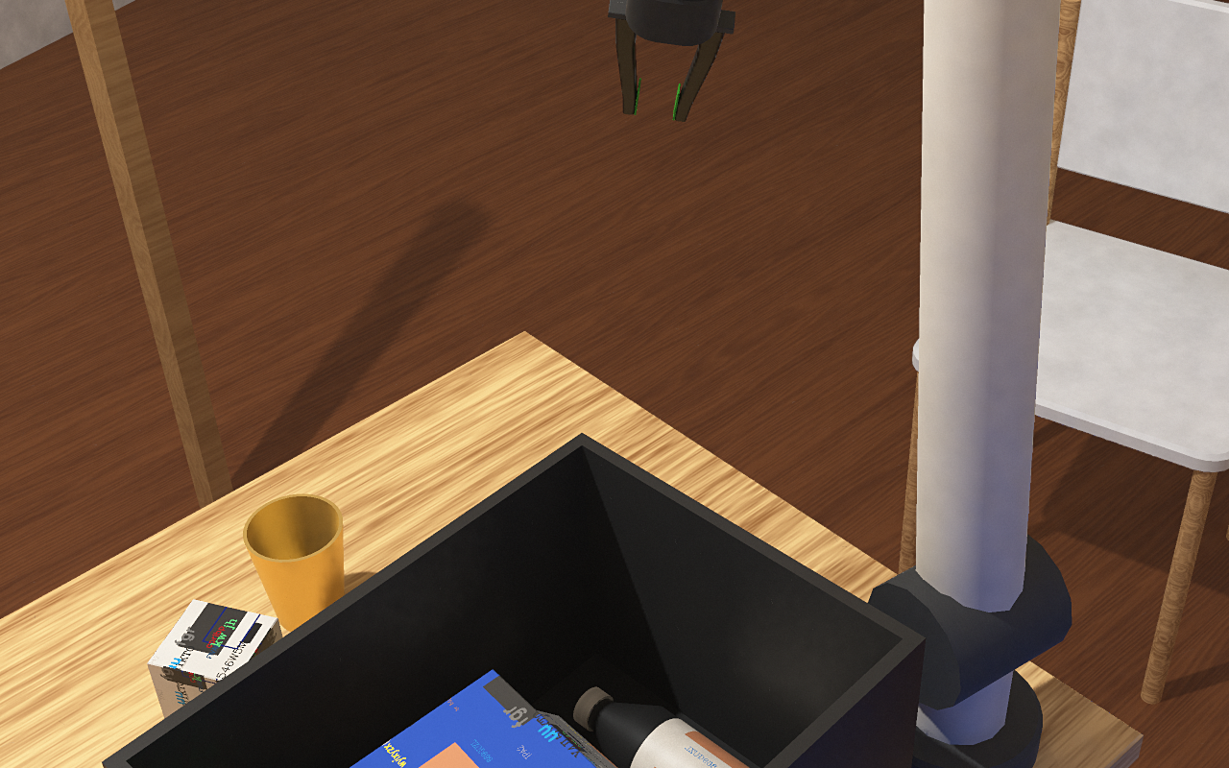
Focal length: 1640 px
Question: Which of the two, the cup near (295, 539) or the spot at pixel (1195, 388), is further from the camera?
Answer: spot at pixel (1195, 388)

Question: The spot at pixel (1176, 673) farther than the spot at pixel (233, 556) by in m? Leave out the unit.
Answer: 0.93

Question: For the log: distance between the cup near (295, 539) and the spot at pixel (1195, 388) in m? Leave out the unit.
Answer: 1.28

